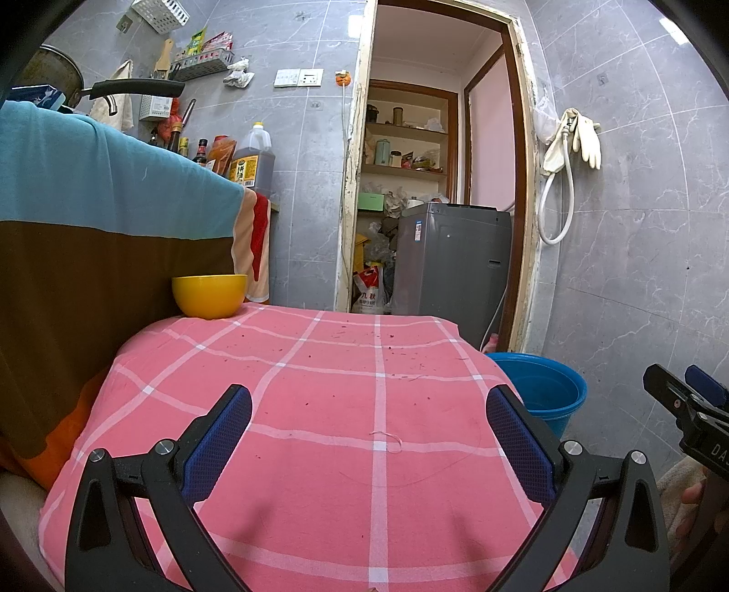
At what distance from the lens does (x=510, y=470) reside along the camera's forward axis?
0.544 ft

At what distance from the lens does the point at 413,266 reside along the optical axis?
143.0 cm

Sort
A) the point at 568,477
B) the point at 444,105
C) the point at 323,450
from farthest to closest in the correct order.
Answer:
1. the point at 444,105
2. the point at 323,450
3. the point at 568,477

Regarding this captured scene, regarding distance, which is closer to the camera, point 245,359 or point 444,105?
point 245,359

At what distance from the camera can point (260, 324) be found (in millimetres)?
412

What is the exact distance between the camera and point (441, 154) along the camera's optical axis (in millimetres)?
2071

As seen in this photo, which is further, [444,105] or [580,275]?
[444,105]

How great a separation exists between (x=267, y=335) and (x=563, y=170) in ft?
3.810

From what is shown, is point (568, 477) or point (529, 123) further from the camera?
point (529, 123)

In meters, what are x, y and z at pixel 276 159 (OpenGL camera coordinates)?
(-0.296, 0.493, -0.806)

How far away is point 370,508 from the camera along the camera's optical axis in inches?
5.21

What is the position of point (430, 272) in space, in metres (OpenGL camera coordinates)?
(0.309, 0.166, -1.298)

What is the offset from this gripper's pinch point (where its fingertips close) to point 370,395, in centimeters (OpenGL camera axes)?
(0.4, -4.5, -11.2)

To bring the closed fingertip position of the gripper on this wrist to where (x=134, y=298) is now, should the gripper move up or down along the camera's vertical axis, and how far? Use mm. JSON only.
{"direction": "up", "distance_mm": 47}

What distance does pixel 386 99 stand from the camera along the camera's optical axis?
6.334ft

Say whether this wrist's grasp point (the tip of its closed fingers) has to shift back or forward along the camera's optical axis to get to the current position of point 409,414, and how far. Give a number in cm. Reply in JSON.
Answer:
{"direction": "forward", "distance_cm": 9.2}

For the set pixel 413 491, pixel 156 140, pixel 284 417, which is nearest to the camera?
pixel 413 491

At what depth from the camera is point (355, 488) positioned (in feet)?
0.481

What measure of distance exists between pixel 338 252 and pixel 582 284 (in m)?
0.881

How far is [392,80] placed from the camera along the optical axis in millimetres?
1785

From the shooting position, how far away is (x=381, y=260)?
1.945m

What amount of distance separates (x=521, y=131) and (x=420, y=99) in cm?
146.6

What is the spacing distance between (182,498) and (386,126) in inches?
94.91

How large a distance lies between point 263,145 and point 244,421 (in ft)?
2.617

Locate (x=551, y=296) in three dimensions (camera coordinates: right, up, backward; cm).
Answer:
(75.9, 4.4, -95.8)

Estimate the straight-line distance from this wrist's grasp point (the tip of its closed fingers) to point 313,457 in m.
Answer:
0.086

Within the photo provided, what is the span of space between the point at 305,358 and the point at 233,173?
0.651 metres
